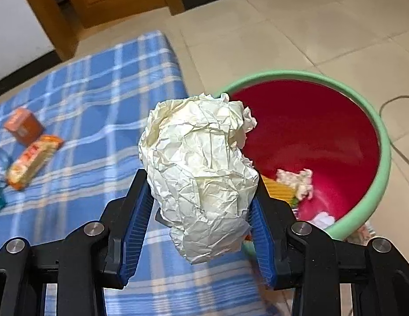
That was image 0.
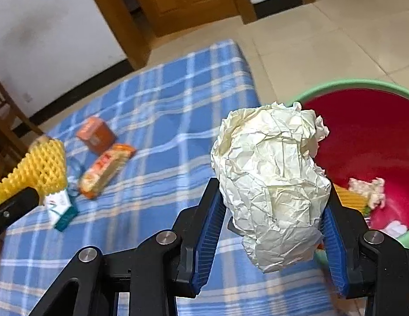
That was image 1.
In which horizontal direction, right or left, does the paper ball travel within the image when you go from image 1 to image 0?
left

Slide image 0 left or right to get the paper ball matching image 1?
right

